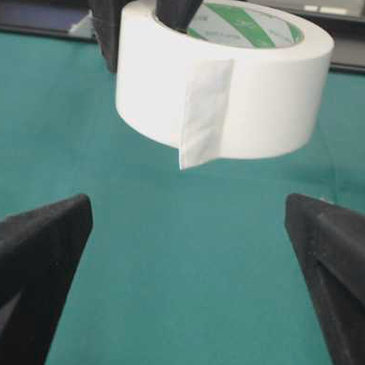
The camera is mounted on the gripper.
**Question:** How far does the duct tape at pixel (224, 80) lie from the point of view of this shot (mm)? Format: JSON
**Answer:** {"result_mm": 271}

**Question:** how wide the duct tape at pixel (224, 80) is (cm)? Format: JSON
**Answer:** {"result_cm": 10.3}

